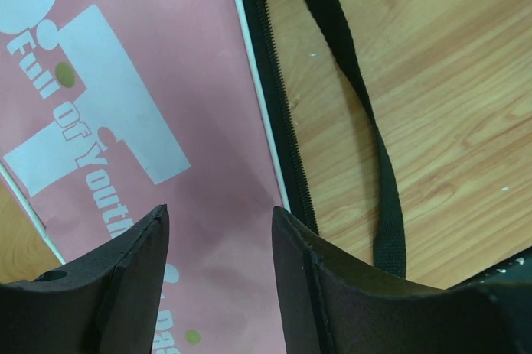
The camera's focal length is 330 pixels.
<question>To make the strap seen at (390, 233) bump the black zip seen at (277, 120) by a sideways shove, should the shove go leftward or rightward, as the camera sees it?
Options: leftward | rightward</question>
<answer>leftward</answer>
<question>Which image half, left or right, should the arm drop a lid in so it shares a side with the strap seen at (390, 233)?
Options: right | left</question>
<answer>right</answer>
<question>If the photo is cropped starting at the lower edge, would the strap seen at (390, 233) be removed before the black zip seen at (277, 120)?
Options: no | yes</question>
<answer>yes</answer>
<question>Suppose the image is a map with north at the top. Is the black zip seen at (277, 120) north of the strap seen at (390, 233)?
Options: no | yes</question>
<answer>yes</answer>
